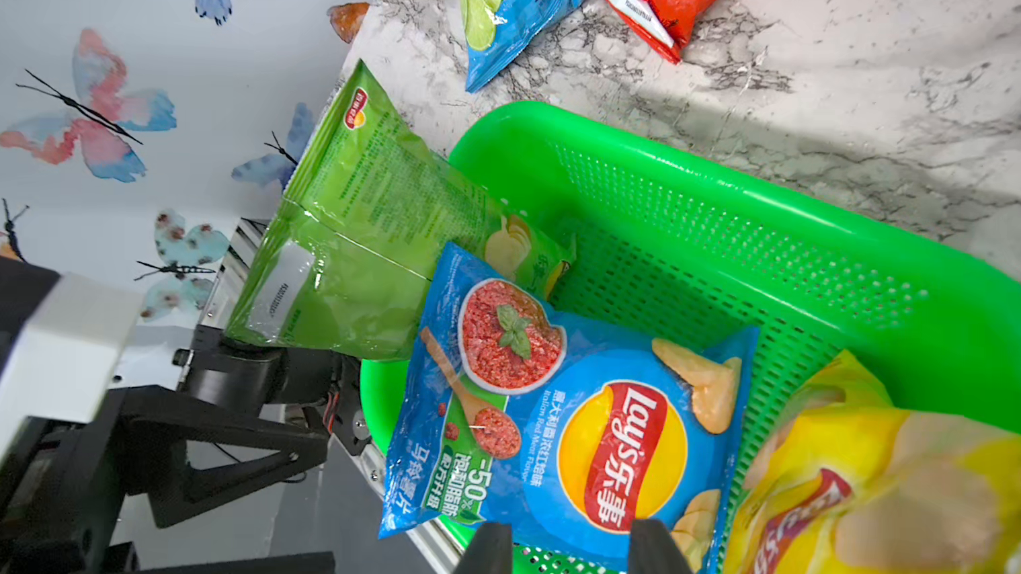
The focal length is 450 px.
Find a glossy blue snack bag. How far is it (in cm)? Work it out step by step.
Location: (570, 427)
Edge pixels: (407, 388), (737, 451)
Size in pixels = √((737 − 407)² + (451 − 388)²) = 336 px
Actual size ≈ 18.3 cm
Depth = focal length × actual size ÷ size in pixels = 450 × 18.3 ÷ 336 = 24.5 cm
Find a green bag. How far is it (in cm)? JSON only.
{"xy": [378, 200], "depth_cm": 26.1}
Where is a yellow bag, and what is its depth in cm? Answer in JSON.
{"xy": [925, 567], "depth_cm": 11.0}
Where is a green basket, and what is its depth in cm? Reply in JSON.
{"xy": [710, 253], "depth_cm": 32.5}
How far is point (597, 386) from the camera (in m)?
0.237
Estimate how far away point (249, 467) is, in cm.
20.4
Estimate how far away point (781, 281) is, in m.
0.290
